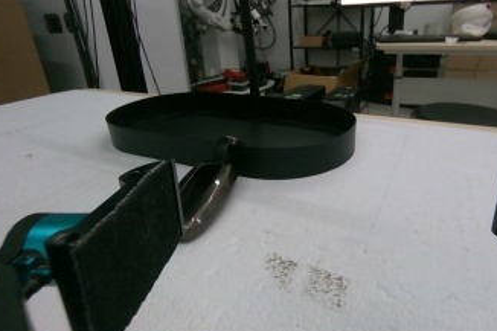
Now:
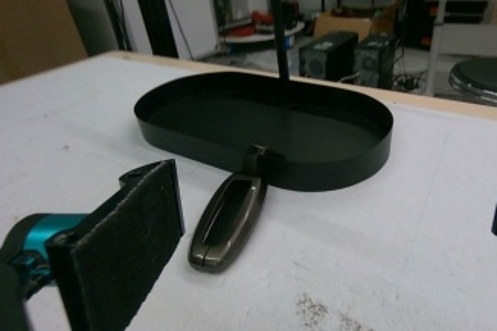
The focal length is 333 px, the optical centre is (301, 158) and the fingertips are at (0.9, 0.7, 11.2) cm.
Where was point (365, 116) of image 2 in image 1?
[330, 125]
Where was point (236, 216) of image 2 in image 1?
[204, 192]
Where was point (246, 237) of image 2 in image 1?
[215, 212]
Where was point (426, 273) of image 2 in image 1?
[391, 233]
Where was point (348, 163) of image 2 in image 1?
[315, 153]
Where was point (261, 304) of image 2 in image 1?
[230, 264]
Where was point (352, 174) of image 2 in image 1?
[319, 164]
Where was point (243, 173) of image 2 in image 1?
[213, 160]
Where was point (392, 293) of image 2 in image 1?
[360, 249]
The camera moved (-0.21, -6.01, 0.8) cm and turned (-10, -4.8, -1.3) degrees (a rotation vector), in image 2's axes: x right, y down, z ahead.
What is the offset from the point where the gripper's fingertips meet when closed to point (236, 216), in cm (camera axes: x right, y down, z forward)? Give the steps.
Same point in image 1: (204, 192)
Lens distortion: small
With the camera's turn undone = (204, 192) rotated by (10, 4.8, 1.3) degrees = (234, 132)
Parallax in y = 132 - 216 = -84 px
Pixels from centre = 132 - 158 = -26 px
Depth = (focal length * move down - pixels from centre * move ahead) / parallax = (333 * (-6.01) - (-26) * 0.8) / (-84) = (-2001.33 - (-20.8)) / (-84) = -1980.53 / (-84) = 23.6 cm
Right of the camera = (x - centre x) * depth / focal length = (236 - 301) * 23.6 / 333 = -4.6 cm
Down from the camera = (y - centre y) * depth / focal length = (216 - 158) * 23.6 / 333 = 4.1 cm
Offset = (right, down, depth) - fingertips = (-4.6, 4.1, 23.6) - (0.9, 0.7, 11.2) = (-5.5, 3.4, 12.4) cm
Would the fingertips close on that exact spot? no
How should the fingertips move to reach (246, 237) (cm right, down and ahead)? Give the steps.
Same point in image 1: (215, 212)
Lens distortion: small
With the camera's turn undone = (215, 212) rotated by (10, 4.8, 1.3) degrees = (245, 151)
Parallax in y = 151 - 237 = -86 px
Pixels from centre = 151 - 158 = -7 px
Depth = (focal length * move down - pixels from centre * move ahead) / parallax = (333 * (-6.01) - (-7) * 0.8) / (-86) = (-2001.33 - (-5.6)) / (-86) = -1995.73 / (-86) = 23.2 cm
Right of the camera = (x - centre x) * depth / focal length = (246 - 301) * 23.2 / 333 = -3.8 cm
Down from the camera = (y - centre y) * depth / focal length = (237 - 158) * 23.2 / 333 = 5.5 cm
Offset = (right, down, depth) - fingertips = (-3.8, 5.5, 23.2) - (0.9, 0.7, 11.2) = (-4.7, 4.8, 12.0) cm
Would the fingertips close on that exact spot? no
